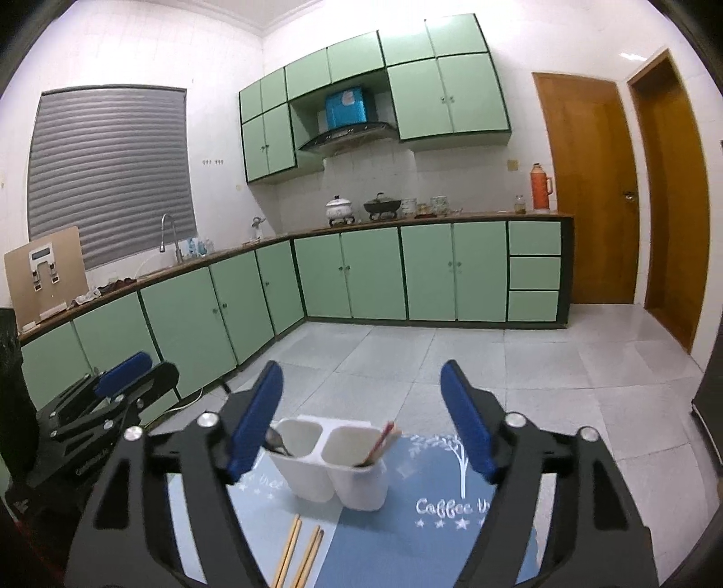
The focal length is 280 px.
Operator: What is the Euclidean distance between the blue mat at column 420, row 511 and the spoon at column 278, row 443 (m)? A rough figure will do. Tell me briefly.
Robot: roughly 0.2 m
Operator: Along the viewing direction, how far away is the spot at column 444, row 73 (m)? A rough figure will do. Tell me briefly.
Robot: I'd estimate 1.4 m.
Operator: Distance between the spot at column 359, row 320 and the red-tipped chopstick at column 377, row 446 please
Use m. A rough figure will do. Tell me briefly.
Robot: roughly 2.0 m
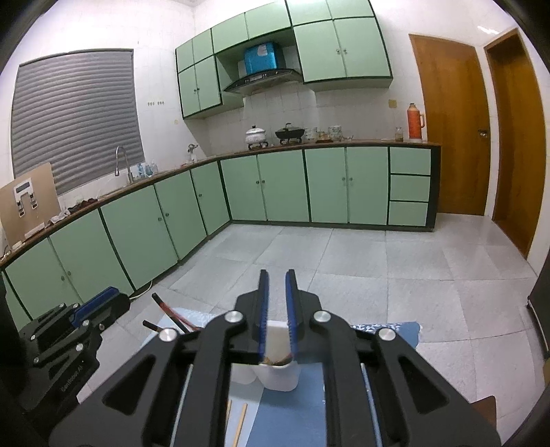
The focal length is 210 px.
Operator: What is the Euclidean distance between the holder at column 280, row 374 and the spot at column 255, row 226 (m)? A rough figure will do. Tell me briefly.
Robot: roughly 2.0 m
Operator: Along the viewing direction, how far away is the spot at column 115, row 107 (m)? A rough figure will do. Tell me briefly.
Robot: I'd estimate 1.4 m.
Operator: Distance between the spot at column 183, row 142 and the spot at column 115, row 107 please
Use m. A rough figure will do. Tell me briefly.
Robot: roughly 1.0 m
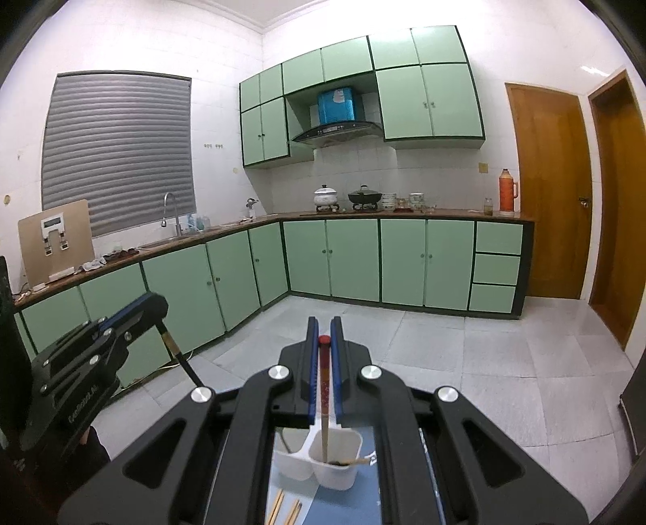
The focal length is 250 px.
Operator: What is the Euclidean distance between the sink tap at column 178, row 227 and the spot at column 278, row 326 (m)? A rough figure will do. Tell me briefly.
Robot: roughly 1.1 m
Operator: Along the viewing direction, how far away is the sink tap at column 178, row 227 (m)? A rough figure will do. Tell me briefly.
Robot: I'd estimate 1.7 m.
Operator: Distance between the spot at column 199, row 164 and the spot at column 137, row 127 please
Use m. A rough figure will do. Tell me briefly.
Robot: roughly 0.7 m
